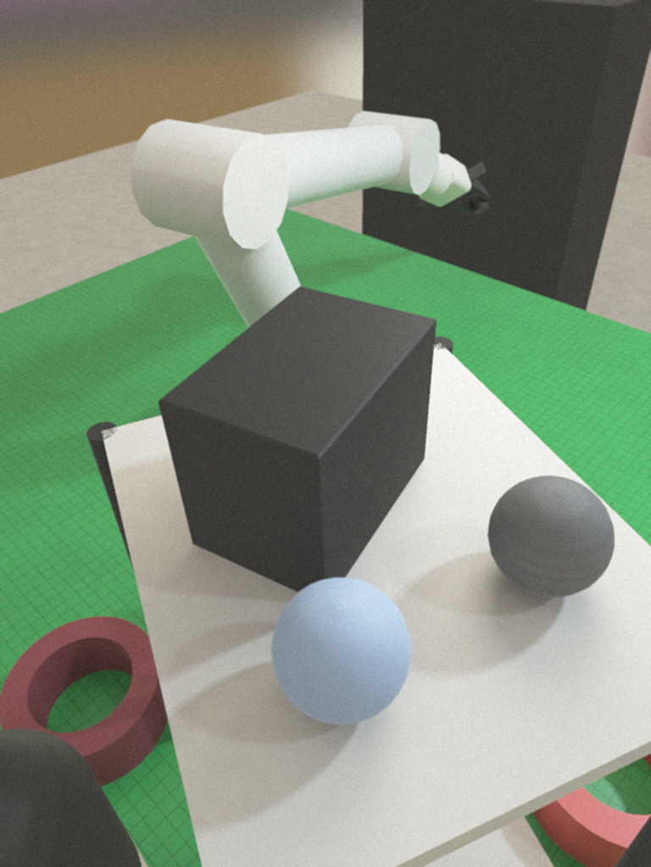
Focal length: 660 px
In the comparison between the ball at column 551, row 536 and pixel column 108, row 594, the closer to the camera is the ball at column 551, row 536.
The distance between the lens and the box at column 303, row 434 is 20.2 cm.
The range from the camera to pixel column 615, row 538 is 26.1 cm.
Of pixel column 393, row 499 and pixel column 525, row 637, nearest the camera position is pixel column 525, row 637.
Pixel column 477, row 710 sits 20.9 cm from the camera.
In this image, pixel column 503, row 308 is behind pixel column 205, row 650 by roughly 75.8 cm.
